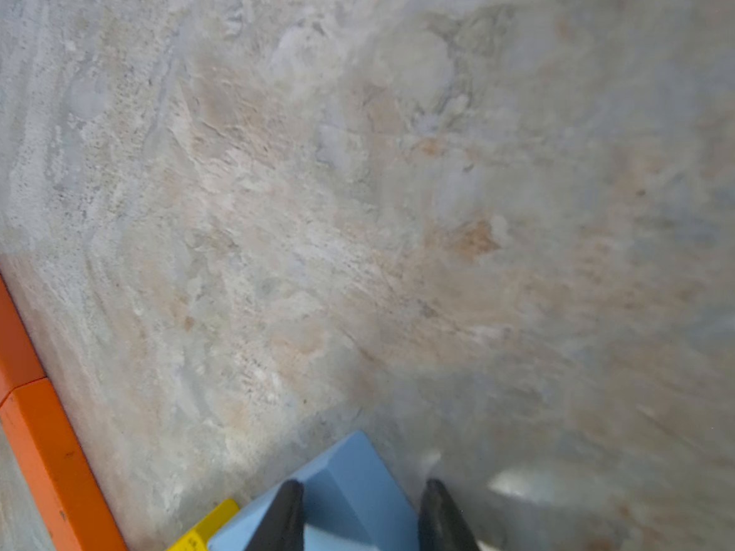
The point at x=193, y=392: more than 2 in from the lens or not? yep
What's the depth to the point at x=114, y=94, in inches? 5.1 in
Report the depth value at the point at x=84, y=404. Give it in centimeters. 17.9 cm
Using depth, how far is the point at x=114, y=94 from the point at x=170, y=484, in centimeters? 12.8 cm
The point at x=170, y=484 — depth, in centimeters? 15.7 cm
